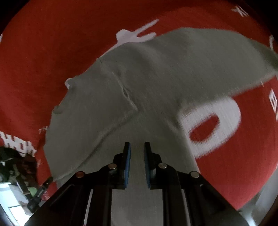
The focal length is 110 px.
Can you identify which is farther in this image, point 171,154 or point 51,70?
point 51,70

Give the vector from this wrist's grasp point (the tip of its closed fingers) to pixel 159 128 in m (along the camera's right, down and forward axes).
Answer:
(0.029, -0.023, 0.009)

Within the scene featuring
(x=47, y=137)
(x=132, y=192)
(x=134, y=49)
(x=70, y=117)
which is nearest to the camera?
(x=132, y=192)

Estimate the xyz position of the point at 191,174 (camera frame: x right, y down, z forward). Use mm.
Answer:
(40, 41, 64)

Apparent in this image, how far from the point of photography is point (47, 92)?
23.1cm

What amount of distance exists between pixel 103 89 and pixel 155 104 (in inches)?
4.11

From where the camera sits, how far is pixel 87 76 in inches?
8.54

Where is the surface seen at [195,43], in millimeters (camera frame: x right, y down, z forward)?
(101, -127, 129)

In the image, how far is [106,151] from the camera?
0.560ft

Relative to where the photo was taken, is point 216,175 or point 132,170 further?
point 132,170

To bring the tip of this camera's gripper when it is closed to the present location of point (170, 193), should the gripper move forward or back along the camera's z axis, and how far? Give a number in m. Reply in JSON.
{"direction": "back", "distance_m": 0.080}

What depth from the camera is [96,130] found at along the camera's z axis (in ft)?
0.61

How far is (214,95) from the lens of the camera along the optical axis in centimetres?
11.4

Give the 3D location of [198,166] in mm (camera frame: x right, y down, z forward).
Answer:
(80, 63, 113)

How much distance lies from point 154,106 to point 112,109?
0.07 meters

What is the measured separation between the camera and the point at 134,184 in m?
0.14

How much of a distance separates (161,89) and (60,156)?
307mm

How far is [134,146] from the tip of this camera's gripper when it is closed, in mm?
22

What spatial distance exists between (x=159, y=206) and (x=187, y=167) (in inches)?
3.14

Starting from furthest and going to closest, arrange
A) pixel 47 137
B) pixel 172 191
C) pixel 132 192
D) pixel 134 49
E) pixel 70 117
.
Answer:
1. pixel 47 137
2. pixel 70 117
3. pixel 134 49
4. pixel 132 192
5. pixel 172 191

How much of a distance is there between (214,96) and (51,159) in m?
0.46

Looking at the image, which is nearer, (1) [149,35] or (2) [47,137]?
(1) [149,35]

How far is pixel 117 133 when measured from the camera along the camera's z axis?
16.5 cm

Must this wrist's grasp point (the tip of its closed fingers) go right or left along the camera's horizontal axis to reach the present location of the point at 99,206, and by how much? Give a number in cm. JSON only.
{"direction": "left", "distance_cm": 2.1}

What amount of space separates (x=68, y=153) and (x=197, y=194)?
0.27 meters

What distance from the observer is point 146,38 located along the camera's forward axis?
17.3cm

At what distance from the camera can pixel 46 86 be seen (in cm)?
21.4
